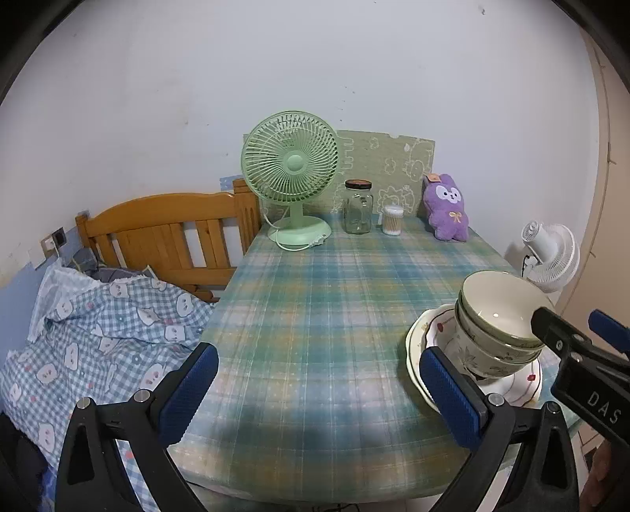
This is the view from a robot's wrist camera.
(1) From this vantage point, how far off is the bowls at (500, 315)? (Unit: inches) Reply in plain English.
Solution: The bowls at (500, 315) is at a depth of 9.0 in.
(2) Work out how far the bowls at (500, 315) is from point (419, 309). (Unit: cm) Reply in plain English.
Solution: The Euclidean distance from the bowls at (500, 315) to point (419, 309) measures 16.8 cm.
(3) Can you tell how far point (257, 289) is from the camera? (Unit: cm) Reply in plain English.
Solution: The z-distance from the camera to point (257, 289) is 44.4 cm.
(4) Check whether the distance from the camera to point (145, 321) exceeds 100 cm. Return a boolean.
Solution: false
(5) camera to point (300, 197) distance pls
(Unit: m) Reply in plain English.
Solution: Looking through the camera, point (300, 197) is about 0.521 m away.
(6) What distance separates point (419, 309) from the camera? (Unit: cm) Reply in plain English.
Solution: In this image, the depth of point (419, 309) is roughly 38.9 cm.
